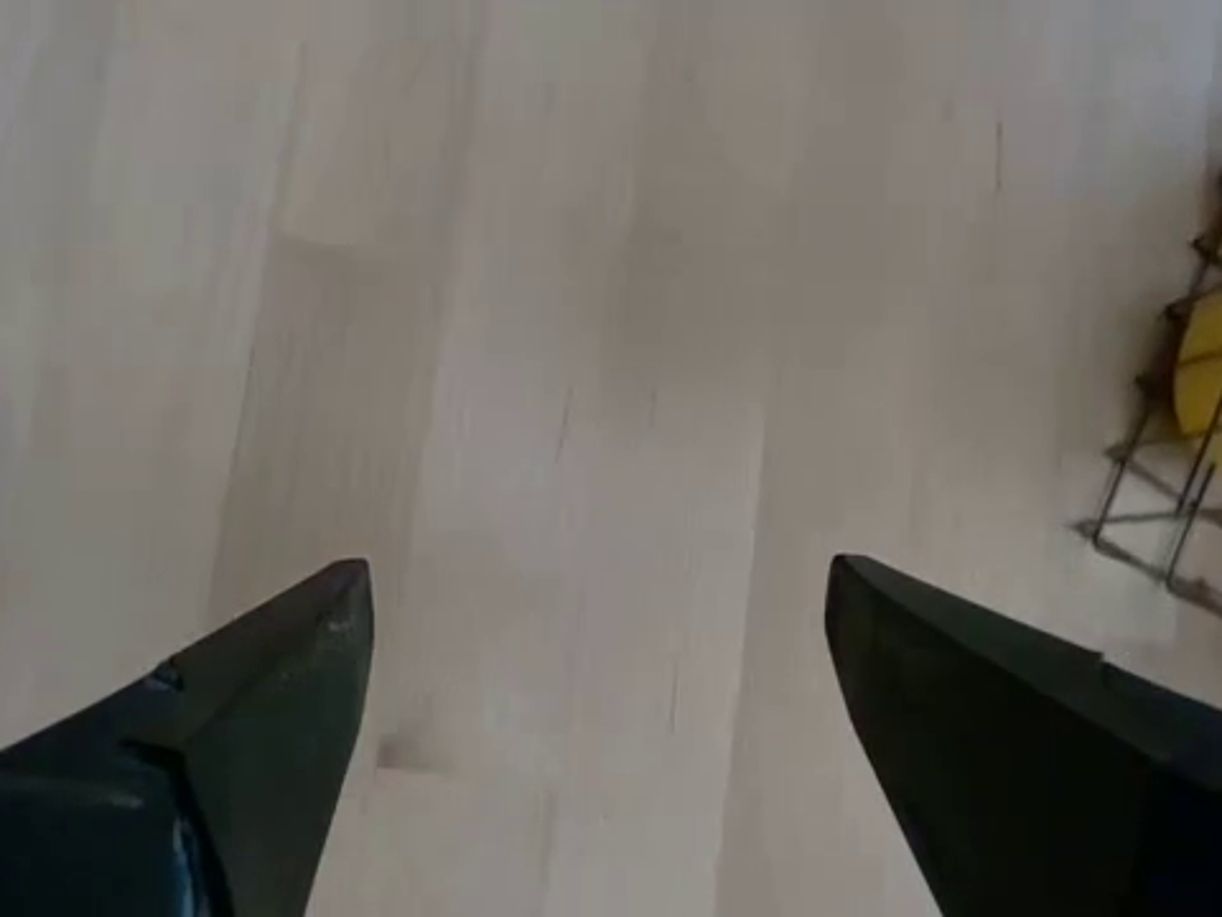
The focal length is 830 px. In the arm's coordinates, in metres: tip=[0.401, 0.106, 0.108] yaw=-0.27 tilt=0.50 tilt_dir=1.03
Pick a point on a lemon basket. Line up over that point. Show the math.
Lemon basket: at (1213, 518)
Where the gripper would land: (498, 576)
Error right in the picture ≈ 0.226 m
Error up in the picture ≈ 0.018 m
Picture right, in the arm's axes = (cos(yaw), sin(yaw)) = (cos(-0.27), sin(-0.27)) = (0.964, -0.267)
Picture up, in the arm's axes = (-sin(yaw), cos(yaw)) = (0.267, 0.964)
Move = error right × picture right + error up × picture up = 0.226 × (0.964, -0.267) + 0.018 × (0.267, 0.964) = (0.223, -0.043) m
New position = tip + move = (0.401, 0.106) + (0.223, -0.043) = (0.624, 0.063) m
Length of the move = √(0.223² + (-0.043)²) = 0.227 m
Lined up already (within 0.02 m)? 0.227 ≥ 0.02, so no
